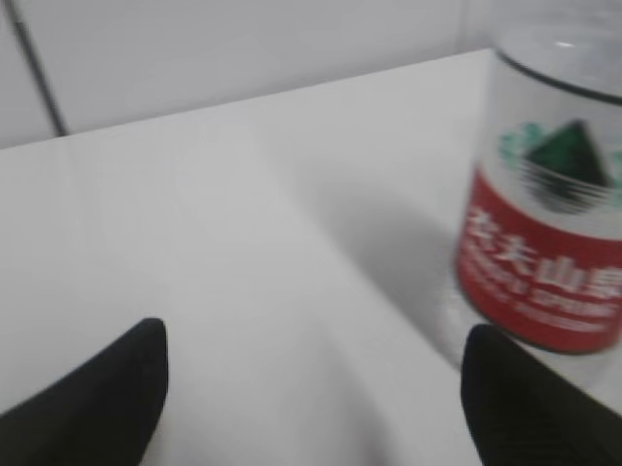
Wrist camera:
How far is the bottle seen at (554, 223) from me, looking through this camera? 13.0 centimetres
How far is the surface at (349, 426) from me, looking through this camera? 16.7 centimetres
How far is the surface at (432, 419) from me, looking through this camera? 16.9 centimetres
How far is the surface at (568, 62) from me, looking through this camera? 11.3 centimetres
